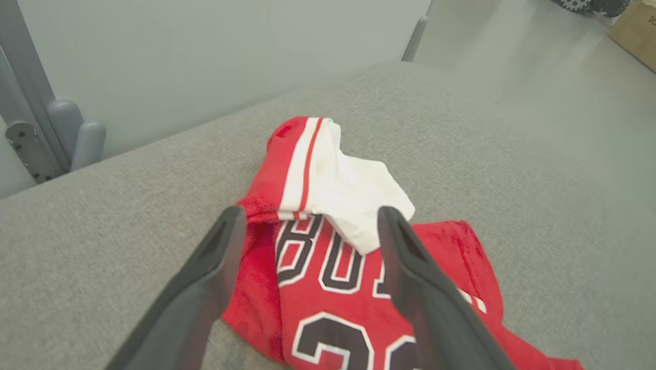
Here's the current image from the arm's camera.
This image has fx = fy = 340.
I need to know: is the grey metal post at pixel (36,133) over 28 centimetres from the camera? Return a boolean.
true

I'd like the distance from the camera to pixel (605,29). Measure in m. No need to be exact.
It's 2.36 metres away.

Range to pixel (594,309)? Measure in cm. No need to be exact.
Its depth is about 27 centimetres.

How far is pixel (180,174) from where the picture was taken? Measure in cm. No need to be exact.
23 centimetres.

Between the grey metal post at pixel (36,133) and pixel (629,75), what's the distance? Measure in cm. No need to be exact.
~253 centimetres

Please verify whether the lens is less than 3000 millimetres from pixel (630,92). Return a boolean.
true

